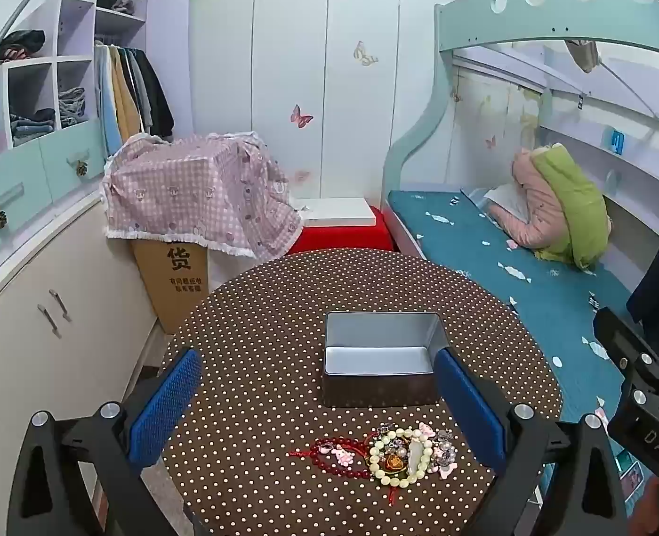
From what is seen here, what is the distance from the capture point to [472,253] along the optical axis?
1162mm

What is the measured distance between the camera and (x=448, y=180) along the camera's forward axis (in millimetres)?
1714

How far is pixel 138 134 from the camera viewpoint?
95.6 centimetres

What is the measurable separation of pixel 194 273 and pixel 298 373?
91.7 cm

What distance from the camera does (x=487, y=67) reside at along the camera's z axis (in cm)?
125.7

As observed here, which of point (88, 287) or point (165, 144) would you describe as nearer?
point (88, 287)

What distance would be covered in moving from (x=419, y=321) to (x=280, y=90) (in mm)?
1482

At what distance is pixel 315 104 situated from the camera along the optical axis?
1.416 meters

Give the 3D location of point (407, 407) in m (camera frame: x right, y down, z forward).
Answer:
(0.094, 0.166, 0.309)

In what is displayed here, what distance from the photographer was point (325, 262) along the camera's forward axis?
0.566 m

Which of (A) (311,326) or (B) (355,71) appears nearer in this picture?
(A) (311,326)

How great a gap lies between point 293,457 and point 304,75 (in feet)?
5.358

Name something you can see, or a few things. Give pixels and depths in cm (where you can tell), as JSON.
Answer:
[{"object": "round brown polka-dot table", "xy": [271, 318], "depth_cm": 43.2}, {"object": "red stool", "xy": [341, 234], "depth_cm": 147.6}, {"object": "red bead bracelet", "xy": [337, 460]}, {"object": "pink checked cloth", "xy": [196, 196], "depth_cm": 91.1}]

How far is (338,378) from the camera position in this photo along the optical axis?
0.274 meters

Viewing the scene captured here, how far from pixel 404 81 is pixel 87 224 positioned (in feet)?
5.510

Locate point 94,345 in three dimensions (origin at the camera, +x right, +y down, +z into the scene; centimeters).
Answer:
(-82.8, 27.5, 74.2)

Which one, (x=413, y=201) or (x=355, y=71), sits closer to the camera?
(x=355, y=71)

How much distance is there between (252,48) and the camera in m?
1.181
